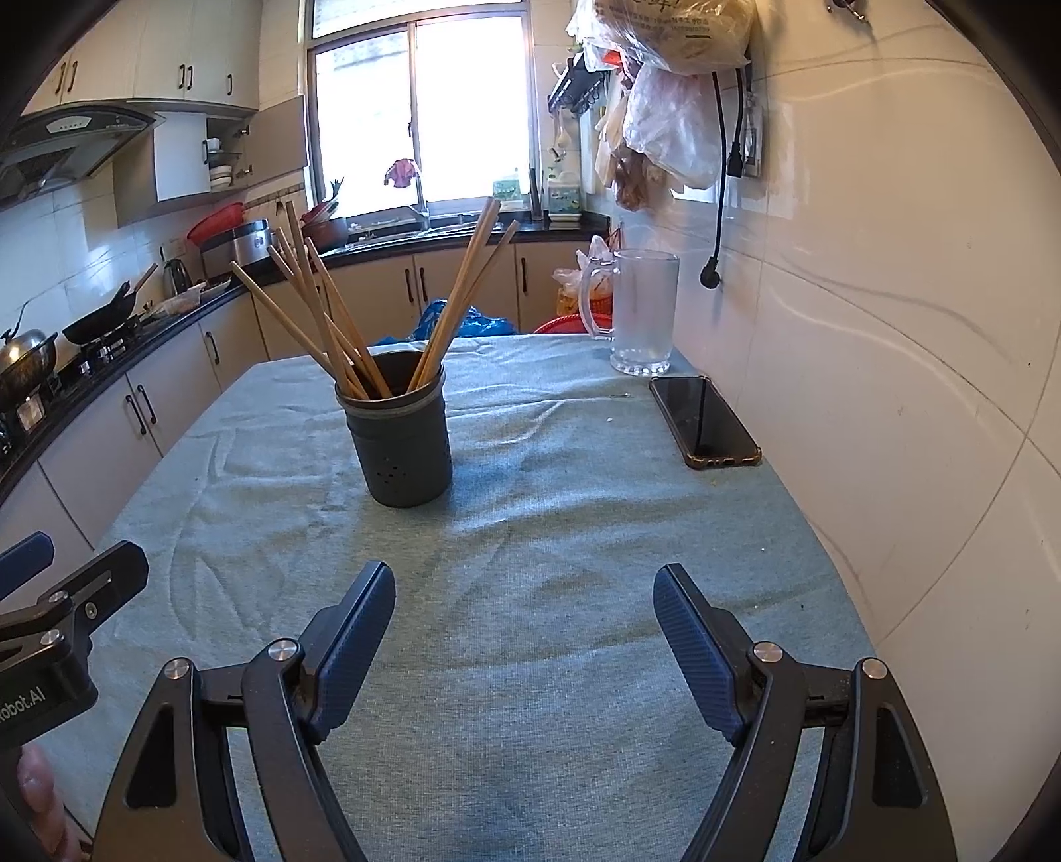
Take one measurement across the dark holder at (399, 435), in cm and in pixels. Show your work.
Real size ≈ 12.5 cm
Opposite edges: (387, 352), (400, 507)
Size in the image = sqrt((400 - 387)^2 + (507 - 352)^2) = 156 px
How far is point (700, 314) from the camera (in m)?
0.711
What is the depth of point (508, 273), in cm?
136.7
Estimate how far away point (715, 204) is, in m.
0.552
